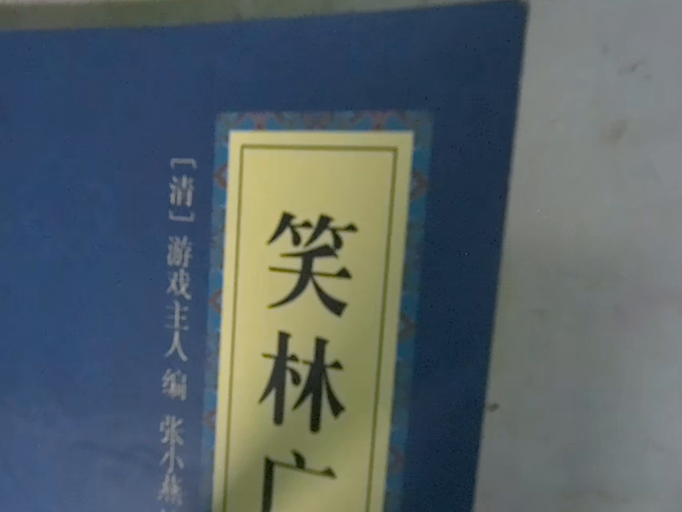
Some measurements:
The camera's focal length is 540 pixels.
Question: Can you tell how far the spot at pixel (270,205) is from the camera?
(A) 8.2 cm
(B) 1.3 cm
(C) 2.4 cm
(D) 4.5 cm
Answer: A

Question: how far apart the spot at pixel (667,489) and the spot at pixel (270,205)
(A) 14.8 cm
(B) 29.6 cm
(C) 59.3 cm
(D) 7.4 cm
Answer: D

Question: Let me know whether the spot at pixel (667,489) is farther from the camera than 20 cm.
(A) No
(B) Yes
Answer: A

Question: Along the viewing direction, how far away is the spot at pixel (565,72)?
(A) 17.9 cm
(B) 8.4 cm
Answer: B

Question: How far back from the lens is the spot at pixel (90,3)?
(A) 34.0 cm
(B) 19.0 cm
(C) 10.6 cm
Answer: C

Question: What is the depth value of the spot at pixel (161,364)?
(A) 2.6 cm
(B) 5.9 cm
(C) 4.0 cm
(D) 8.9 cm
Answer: D

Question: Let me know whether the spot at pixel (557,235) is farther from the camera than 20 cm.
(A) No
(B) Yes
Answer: A

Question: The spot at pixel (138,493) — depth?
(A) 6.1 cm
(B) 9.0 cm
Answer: B

